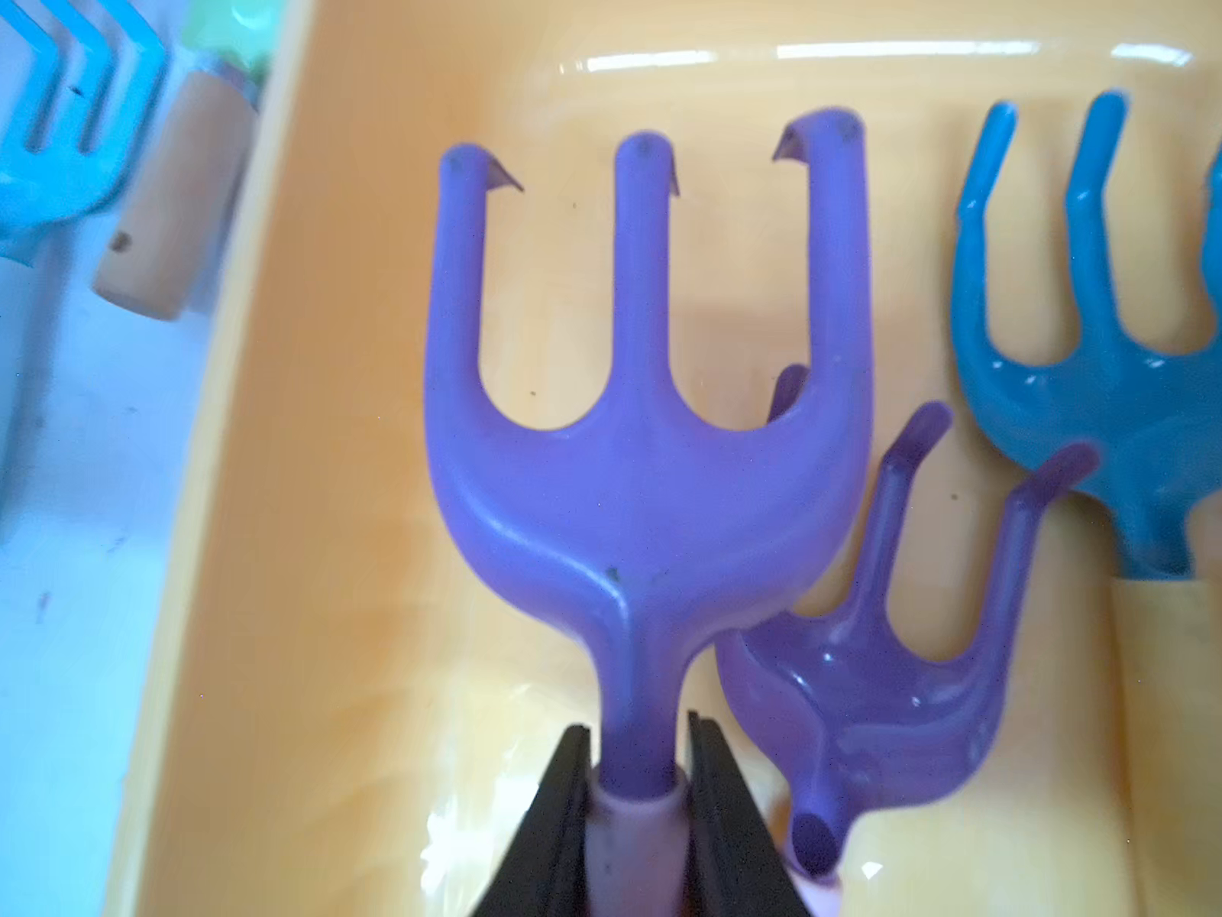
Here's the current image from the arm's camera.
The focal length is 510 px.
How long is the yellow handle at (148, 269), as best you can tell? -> about 8.8 centimetres
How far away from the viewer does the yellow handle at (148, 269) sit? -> about 17.3 centimetres
